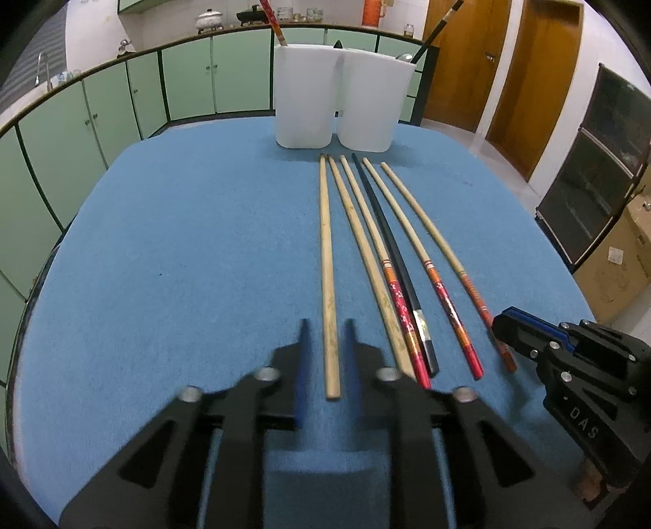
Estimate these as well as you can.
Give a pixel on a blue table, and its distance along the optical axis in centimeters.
(x=183, y=244), 16.4 centimeters
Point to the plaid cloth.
The camera can't see the plaid cloth from here.
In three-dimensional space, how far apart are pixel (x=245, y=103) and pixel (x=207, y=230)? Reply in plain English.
distance from pixel (x=245, y=103) to pixel (x=207, y=230) is roughly 196.8 centimeters
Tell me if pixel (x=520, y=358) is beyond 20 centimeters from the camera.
No.
